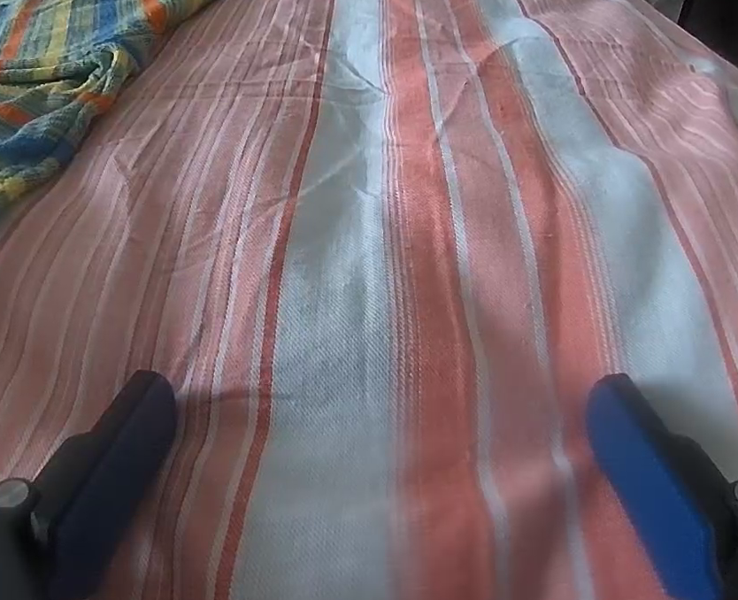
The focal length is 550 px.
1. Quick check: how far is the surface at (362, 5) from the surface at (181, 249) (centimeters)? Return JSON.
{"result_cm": 18.4}
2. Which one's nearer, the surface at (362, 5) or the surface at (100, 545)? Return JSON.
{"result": "surface at (100, 545)"}
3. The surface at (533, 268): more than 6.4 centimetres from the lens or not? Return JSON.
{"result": true}
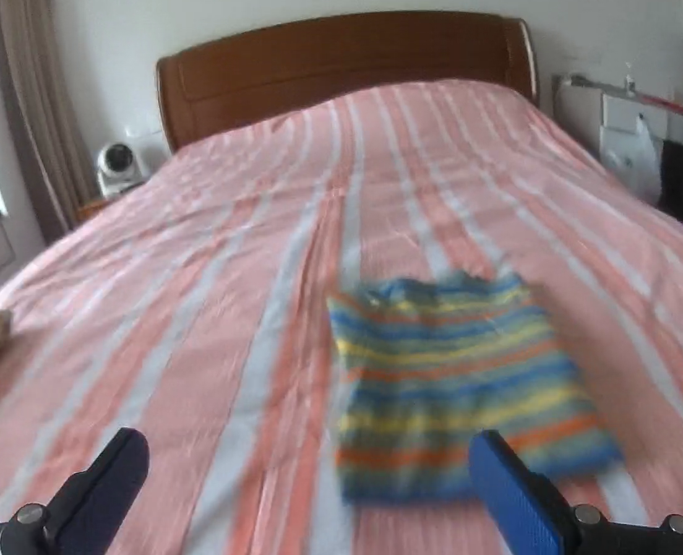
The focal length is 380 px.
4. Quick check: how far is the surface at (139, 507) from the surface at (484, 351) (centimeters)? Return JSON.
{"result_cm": 28.3}
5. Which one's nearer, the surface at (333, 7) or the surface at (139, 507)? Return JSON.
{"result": "surface at (139, 507)"}
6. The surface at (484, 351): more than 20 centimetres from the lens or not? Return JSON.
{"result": true}
